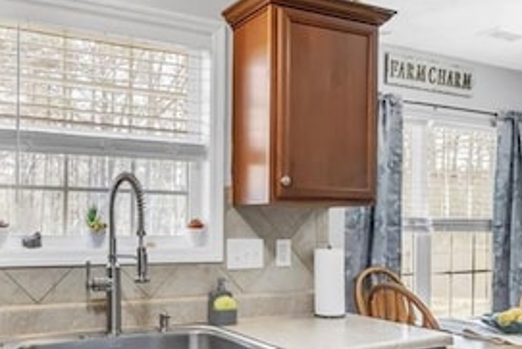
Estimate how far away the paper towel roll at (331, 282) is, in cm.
251.0
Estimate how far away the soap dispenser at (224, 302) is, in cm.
231.6
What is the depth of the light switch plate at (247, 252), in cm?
252.5
